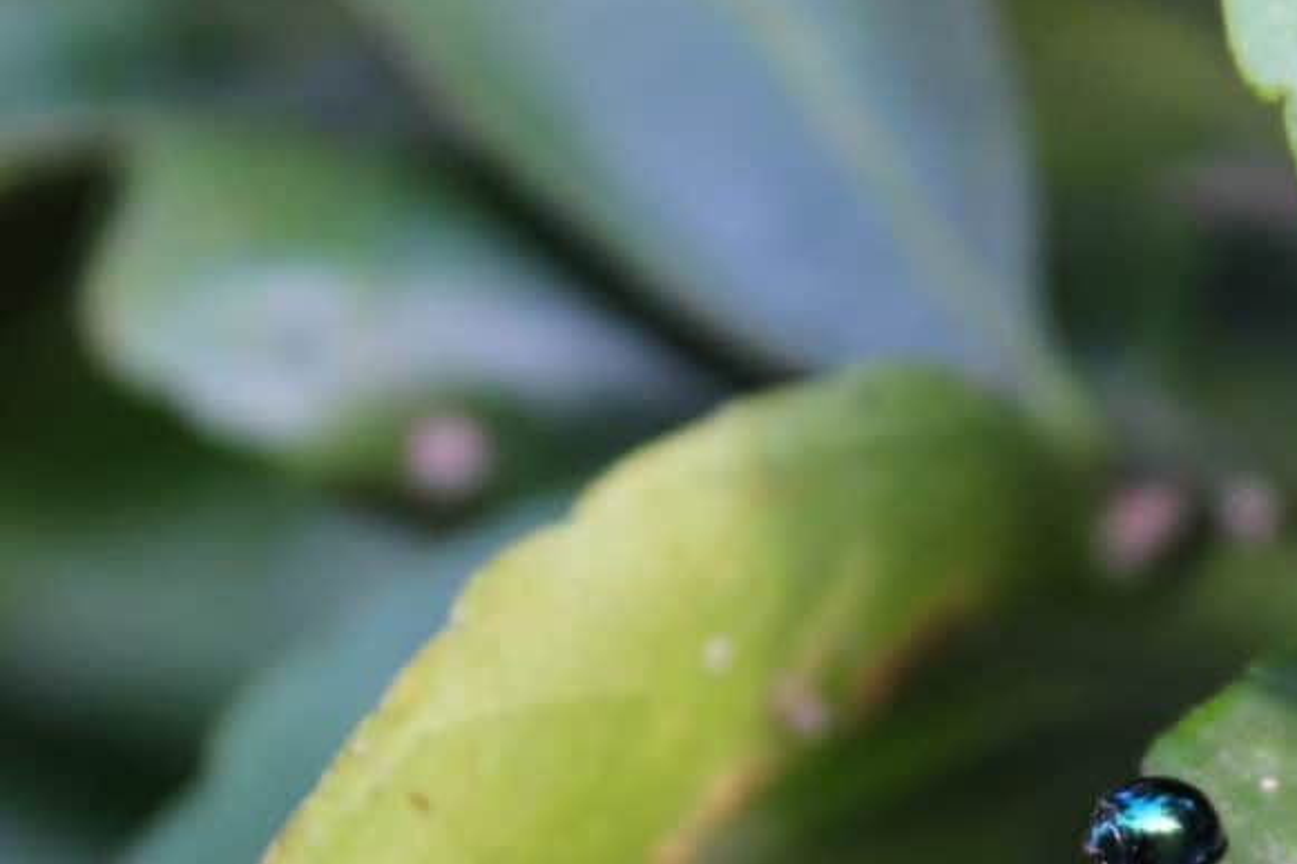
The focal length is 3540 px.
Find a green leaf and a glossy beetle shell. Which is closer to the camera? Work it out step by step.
Green leaf: at (353, 311), depth ~ 13.0 cm
Glossy beetle shell: at (1155, 833), depth ~ 8.8 cm
Comparison: 8.8 < 13.0
Answer: glossy beetle shell
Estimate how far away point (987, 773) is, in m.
0.14
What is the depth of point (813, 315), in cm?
13.3
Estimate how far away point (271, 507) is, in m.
0.14
